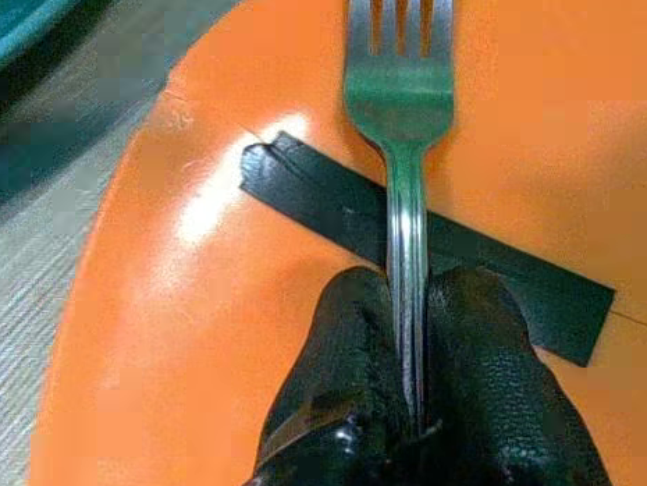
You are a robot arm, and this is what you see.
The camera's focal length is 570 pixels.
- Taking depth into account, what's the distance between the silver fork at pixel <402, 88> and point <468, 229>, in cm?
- About 3 centimetres apart.
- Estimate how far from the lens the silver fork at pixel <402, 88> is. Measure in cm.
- It's roughly 12 centimetres from the lens.
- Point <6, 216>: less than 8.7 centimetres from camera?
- No.
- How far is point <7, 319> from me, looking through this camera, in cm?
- 12 centimetres from the camera.
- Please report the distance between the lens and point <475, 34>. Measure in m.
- Depth: 0.12 metres.
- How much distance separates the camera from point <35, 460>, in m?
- I'd say 0.10 metres.
